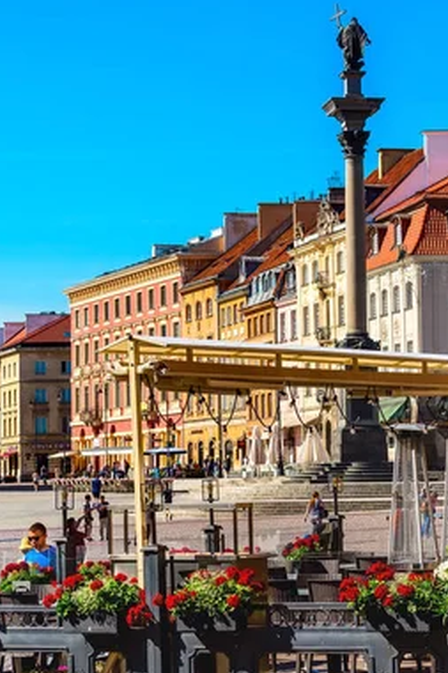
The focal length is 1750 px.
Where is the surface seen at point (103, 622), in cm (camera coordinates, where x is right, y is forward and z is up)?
(-76, 1095, -180)

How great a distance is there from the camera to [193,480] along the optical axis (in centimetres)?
6398

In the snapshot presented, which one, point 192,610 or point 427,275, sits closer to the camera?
point 192,610

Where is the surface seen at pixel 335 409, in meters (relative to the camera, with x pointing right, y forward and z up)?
(3.84, 60.10, -2.53)

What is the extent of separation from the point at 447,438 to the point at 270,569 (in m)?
3.14

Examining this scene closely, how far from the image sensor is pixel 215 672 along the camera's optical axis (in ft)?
38.1

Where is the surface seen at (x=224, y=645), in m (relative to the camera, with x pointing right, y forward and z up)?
(0.00, 10.71, -1.90)

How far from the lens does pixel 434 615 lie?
1026cm

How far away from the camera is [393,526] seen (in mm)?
17096

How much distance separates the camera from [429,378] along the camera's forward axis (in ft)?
55.3

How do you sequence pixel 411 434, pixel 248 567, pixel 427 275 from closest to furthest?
pixel 248 567
pixel 411 434
pixel 427 275

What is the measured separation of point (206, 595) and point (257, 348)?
4104 mm

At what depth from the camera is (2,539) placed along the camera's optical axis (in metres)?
38.7

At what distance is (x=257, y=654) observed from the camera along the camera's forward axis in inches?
418

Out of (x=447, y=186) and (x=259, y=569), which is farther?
(x=447, y=186)

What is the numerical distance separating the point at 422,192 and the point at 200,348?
61.3 m

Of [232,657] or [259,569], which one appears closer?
[232,657]

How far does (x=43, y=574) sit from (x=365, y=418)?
36777 mm

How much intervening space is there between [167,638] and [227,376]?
4.33 metres

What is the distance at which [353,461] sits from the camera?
5048cm

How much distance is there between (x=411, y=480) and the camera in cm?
1682

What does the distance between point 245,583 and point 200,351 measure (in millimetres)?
4089

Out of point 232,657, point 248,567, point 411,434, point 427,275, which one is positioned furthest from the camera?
point 427,275
